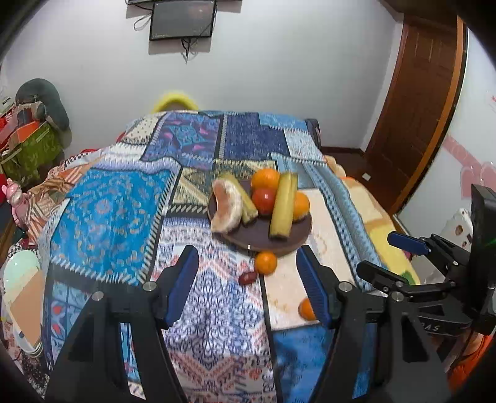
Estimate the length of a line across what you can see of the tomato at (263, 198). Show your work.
Actual size ≈ 4.6 cm
Endpoints: (260, 214), (265, 188)
Size in the image = √((265 - 260)² + (214 - 188)²) = 26 px
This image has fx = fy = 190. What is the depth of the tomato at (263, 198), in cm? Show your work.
Depth = focal length × actual size / size in the image = 190 × 4.6 / 26 = 33.6 cm
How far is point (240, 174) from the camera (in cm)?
45.3
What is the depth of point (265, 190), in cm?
32.8
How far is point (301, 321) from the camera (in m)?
0.212
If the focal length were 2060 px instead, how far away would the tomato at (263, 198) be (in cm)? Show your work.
Depth = focal length × actual size / size in the image = 2060 × 4.6 / 26 = 364.5 cm
